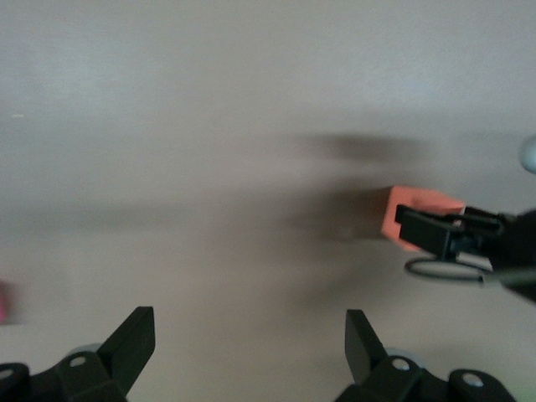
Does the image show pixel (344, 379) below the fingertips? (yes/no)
Yes

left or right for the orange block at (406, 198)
right

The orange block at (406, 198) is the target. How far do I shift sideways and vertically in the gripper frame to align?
17.5 centimeters to the right and 5.0 centimeters up

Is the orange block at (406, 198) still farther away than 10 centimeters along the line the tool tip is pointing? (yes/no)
Yes

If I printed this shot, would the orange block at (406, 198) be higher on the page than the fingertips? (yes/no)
Yes

